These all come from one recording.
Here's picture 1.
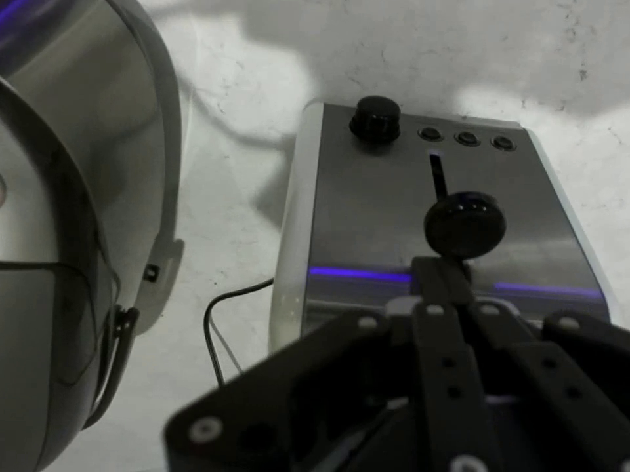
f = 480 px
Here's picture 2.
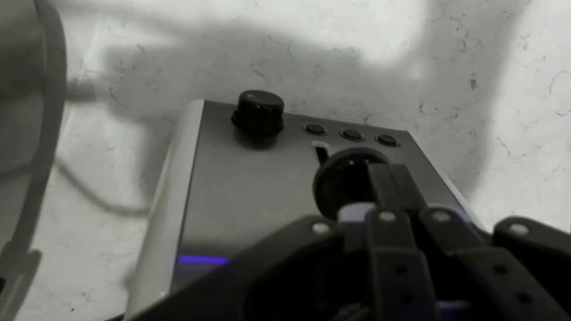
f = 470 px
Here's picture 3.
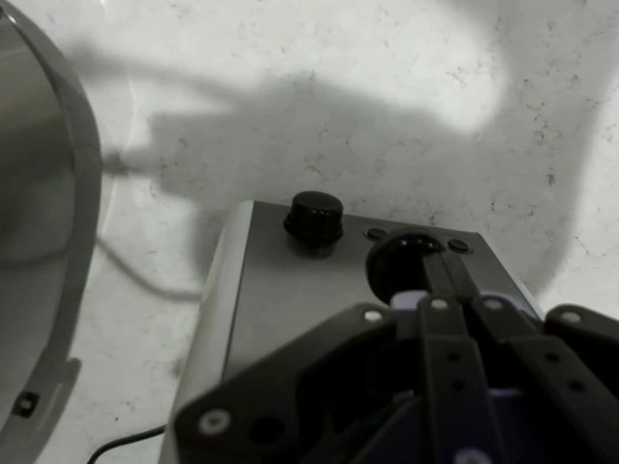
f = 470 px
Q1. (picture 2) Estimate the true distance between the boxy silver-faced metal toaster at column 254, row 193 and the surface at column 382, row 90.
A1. approximately 143 mm

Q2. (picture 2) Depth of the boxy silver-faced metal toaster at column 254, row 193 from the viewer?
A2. approximately 213 mm

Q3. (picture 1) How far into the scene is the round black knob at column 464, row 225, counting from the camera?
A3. approximately 188 mm

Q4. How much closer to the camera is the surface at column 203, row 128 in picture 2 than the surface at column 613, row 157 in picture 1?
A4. 83 mm

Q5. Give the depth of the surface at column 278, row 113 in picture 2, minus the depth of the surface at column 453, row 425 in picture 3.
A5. 185 mm

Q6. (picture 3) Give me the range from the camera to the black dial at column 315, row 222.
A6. approximately 227 mm

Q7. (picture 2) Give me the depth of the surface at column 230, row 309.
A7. approximately 93 mm

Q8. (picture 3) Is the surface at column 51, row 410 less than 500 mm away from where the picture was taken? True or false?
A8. true

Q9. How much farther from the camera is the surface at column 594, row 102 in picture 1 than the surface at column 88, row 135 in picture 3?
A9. 57 mm

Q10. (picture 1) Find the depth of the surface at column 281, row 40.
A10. approximately 297 mm

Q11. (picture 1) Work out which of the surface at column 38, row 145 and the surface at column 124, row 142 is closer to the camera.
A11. the surface at column 38, row 145

